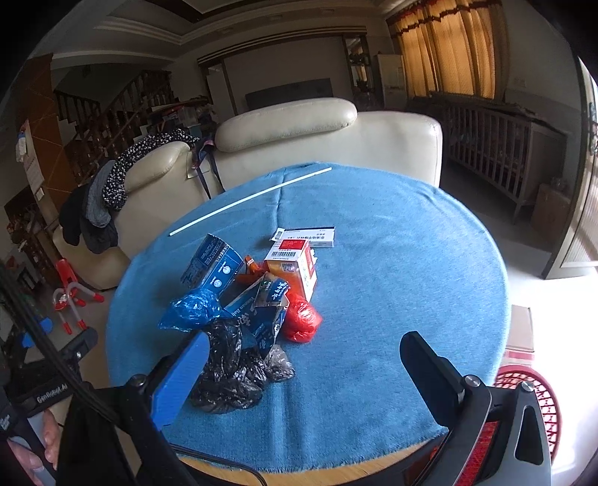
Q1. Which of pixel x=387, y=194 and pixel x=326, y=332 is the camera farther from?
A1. Pixel x=387, y=194

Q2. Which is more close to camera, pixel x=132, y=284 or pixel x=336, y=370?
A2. Pixel x=336, y=370

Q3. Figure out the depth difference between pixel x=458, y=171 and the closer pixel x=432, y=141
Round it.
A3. ~129 centimetres

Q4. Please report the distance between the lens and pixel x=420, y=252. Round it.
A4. ~36 centimetres

